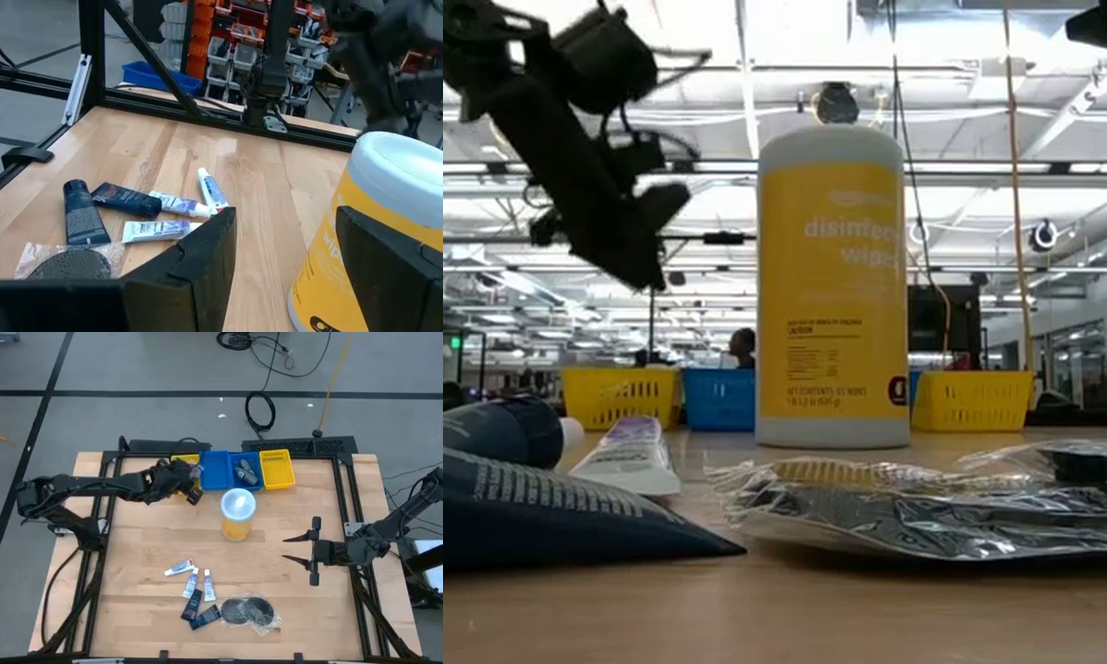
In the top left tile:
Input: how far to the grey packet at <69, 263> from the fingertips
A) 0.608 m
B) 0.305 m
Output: B
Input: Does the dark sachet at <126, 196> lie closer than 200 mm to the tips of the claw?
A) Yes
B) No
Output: B
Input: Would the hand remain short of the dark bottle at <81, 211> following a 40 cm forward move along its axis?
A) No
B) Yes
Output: A
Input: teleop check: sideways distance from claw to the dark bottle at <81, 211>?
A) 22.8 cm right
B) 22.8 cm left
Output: B
